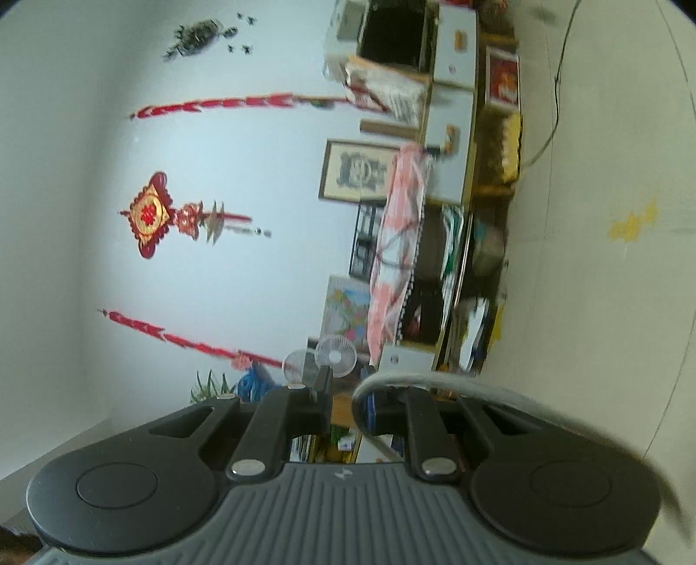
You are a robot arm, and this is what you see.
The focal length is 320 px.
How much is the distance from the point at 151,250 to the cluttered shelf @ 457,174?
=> 1.73 m
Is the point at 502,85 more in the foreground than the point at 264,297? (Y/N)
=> Y
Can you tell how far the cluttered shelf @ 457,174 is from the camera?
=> 1.12 m
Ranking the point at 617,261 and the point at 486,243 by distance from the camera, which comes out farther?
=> the point at 486,243
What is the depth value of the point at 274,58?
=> 1.46 m
